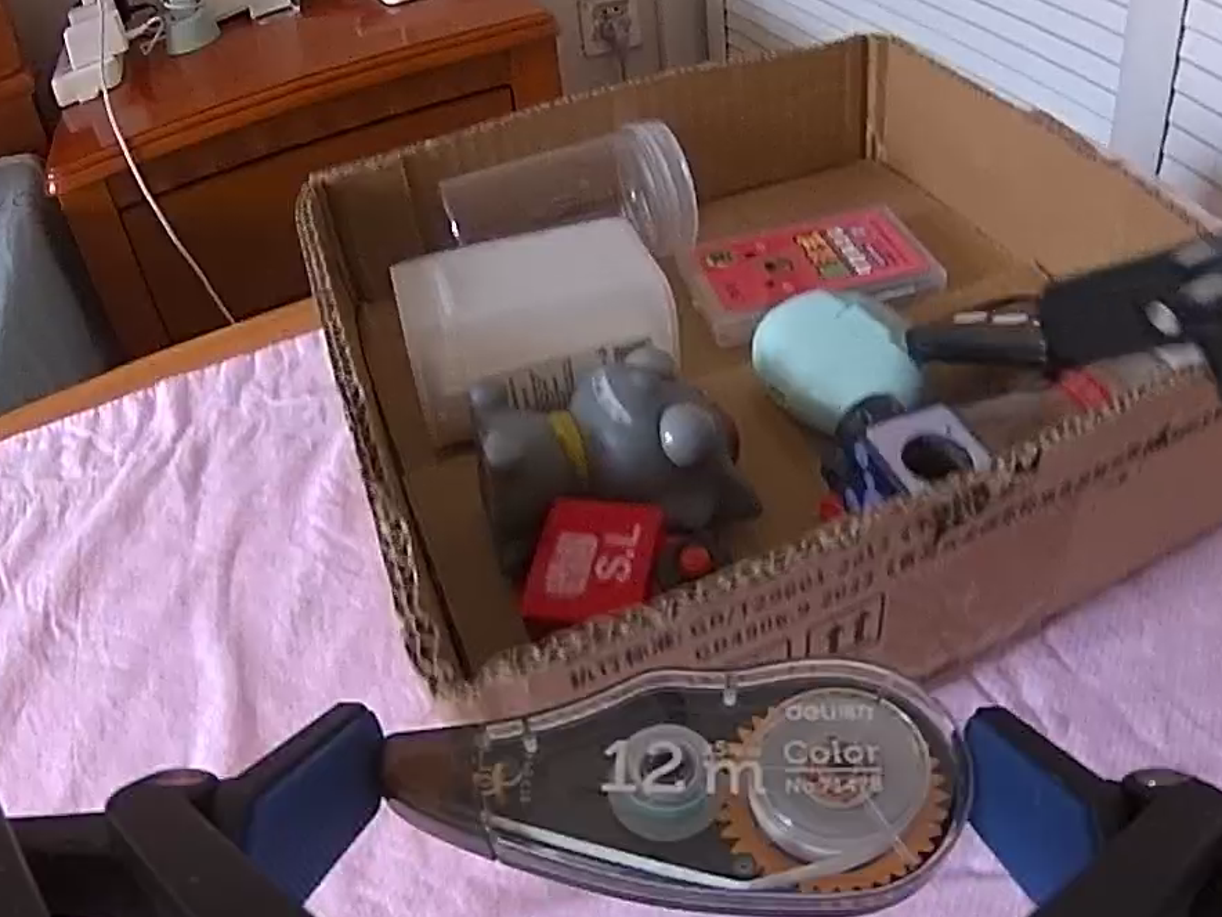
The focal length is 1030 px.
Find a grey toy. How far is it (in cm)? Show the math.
Position in the image: (635, 436)
Opposite edges: (482, 485), (732, 423)
Apparent size = sqrt((732 - 482)^2 + (485 - 423)^2) = 258 px
True size: about 6.7 cm
Distance = focal length * true size / apparent size = 1030 * 6.7 / 258 = 26.7 cm
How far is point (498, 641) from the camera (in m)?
0.266
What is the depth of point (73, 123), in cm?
80.0
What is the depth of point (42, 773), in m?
0.260
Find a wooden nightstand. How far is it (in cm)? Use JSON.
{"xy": [228, 123], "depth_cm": 78.0}
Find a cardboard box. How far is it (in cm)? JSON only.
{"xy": [911, 585], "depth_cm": 22.6}
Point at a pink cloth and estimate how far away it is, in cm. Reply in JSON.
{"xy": [167, 580], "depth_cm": 31.2}
